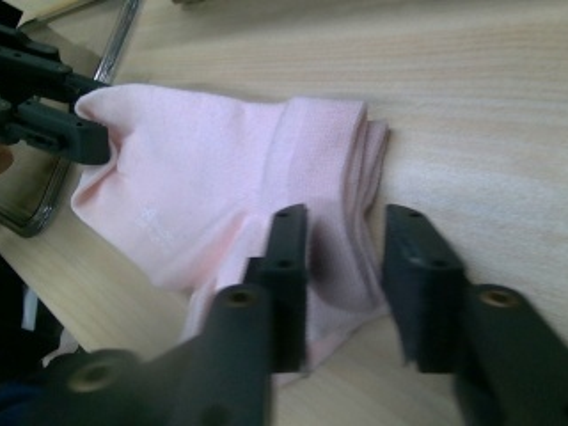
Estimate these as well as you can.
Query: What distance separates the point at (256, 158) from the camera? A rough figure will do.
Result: That's 6 inches.
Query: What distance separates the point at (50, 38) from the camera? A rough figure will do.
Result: That's 15 inches.
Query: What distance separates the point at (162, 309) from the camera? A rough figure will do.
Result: That's 7 inches.
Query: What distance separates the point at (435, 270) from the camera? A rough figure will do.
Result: That's 3 inches.
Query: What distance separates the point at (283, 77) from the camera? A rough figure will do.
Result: That's 6 inches.
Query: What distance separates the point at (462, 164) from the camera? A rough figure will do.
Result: That's 4 inches.
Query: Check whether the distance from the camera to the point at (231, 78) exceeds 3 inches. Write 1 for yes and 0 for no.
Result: 1
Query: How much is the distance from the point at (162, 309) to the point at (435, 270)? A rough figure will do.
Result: I get 5 inches.
